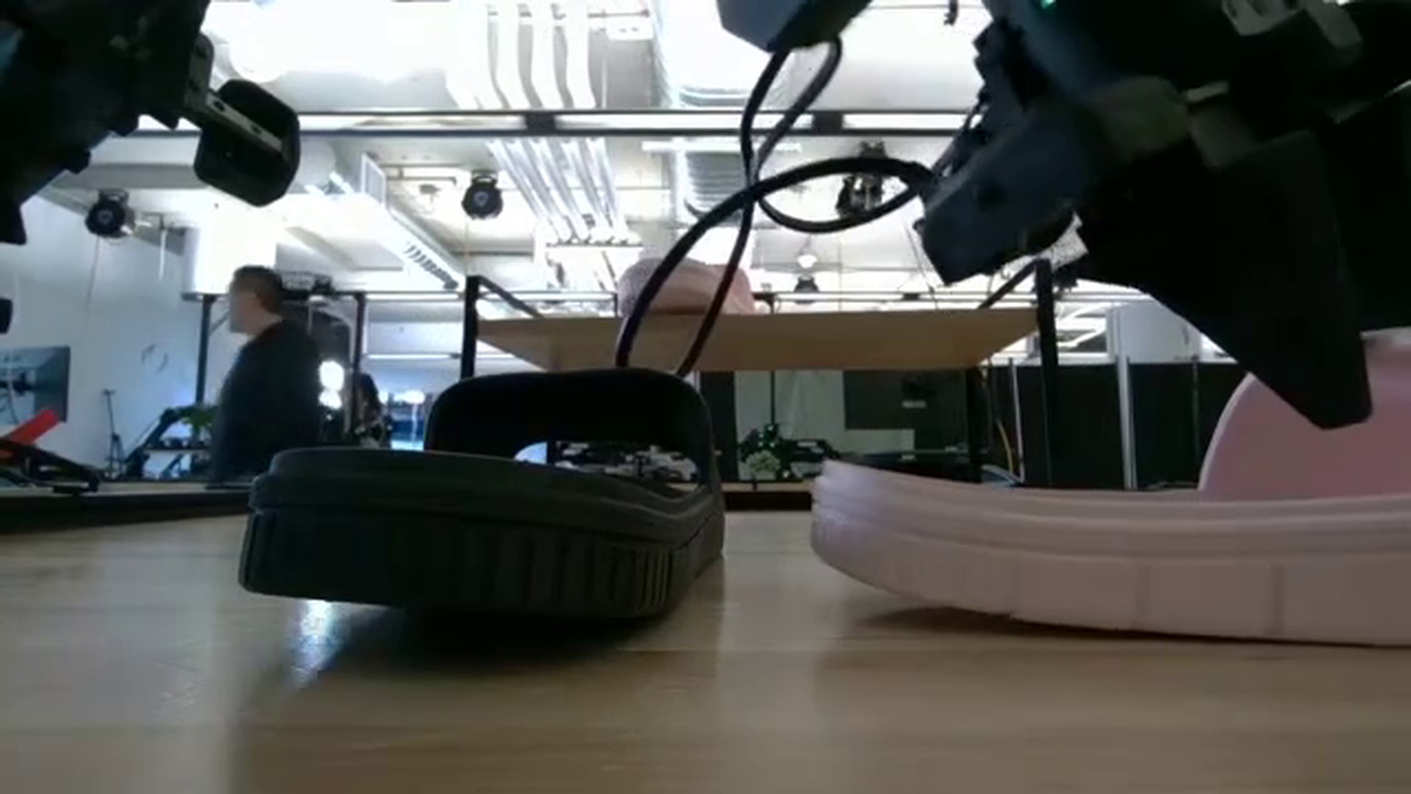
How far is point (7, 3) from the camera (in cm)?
31.6
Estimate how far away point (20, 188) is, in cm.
38.5
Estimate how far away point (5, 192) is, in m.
0.383
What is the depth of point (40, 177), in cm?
38.2
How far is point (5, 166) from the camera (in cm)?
36.4
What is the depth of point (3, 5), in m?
0.311
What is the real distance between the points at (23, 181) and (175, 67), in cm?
12.6
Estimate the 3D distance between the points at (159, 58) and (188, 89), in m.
0.027
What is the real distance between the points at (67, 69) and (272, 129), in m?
0.099
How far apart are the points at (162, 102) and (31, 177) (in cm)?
10.3
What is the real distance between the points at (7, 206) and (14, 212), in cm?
0.4
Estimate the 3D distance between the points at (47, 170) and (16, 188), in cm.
2.3
